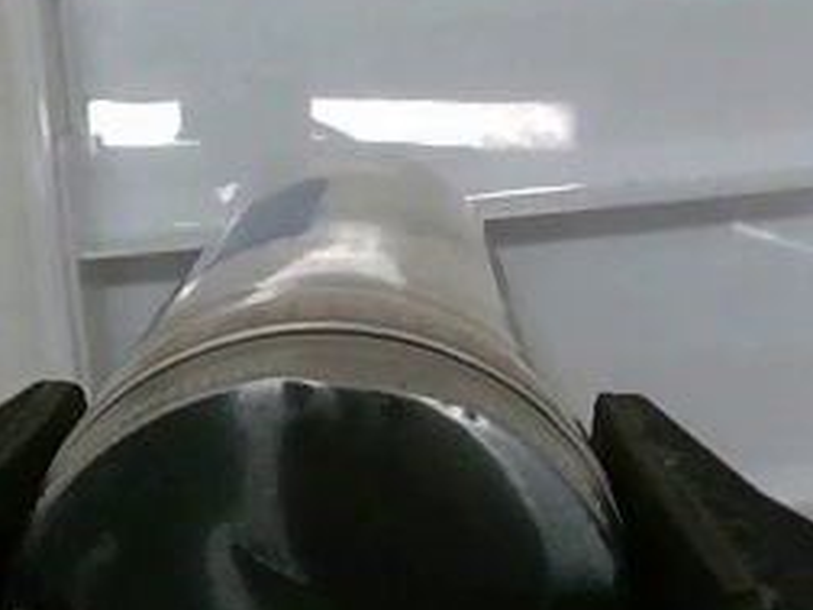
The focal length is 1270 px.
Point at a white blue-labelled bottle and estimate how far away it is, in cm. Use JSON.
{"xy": [317, 605], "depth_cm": 10.3}
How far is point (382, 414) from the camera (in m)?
0.103
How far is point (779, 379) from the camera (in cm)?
30.0
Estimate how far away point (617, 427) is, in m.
0.131
